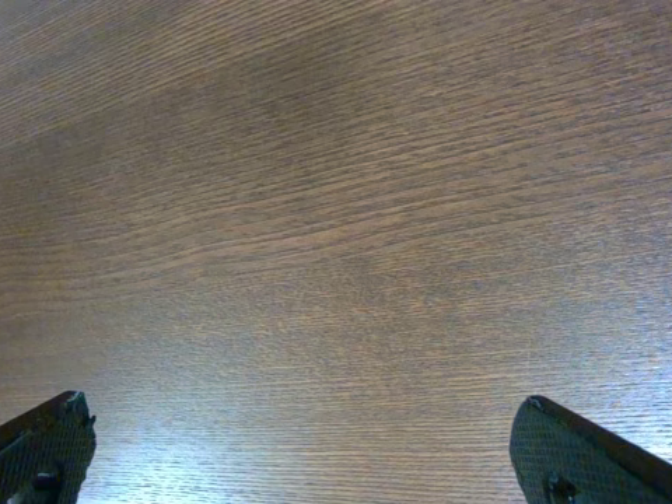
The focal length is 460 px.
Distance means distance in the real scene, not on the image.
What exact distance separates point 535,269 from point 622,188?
45 mm

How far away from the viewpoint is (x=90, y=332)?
271 mm

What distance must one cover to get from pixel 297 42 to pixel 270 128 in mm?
42

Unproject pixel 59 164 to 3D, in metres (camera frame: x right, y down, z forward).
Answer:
(-0.169, -0.053, 0.264)

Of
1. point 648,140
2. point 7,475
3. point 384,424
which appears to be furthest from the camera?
point 384,424

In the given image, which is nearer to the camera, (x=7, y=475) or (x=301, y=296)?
(x=7, y=475)

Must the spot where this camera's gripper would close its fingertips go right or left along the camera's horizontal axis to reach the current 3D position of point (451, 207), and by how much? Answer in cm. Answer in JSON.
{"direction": "right", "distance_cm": 5.8}

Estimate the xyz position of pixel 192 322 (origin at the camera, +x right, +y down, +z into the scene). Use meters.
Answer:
(-0.081, 0.040, 0.249)

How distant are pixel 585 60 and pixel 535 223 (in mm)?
66

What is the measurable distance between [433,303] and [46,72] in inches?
10.20

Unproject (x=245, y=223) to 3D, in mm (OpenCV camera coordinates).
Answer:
(-47, -15, 233)

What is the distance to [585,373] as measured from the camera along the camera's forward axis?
0.20m

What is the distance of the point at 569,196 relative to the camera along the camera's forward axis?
19.2cm

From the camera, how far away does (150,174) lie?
24.6 cm

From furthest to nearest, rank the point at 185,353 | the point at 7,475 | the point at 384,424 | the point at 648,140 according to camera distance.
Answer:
1. the point at 185,353
2. the point at 384,424
3. the point at 648,140
4. the point at 7,475

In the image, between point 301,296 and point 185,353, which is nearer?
point 301,296

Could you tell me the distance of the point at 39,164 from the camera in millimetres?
268

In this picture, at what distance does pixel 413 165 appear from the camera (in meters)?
0.21

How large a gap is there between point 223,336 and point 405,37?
174 millimetres

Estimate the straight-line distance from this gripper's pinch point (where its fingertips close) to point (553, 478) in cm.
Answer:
4.8

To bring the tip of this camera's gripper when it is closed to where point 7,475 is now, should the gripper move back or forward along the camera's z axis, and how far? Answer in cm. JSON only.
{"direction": "back", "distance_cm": 3.0}

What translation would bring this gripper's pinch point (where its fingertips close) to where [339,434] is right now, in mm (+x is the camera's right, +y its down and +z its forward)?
(9, 59, 137)

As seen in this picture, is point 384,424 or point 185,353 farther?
point 185,353

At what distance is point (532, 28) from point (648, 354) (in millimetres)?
140

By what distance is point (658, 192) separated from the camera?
0.602 ft

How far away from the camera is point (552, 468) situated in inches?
3.32

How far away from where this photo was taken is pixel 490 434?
0.693 ft
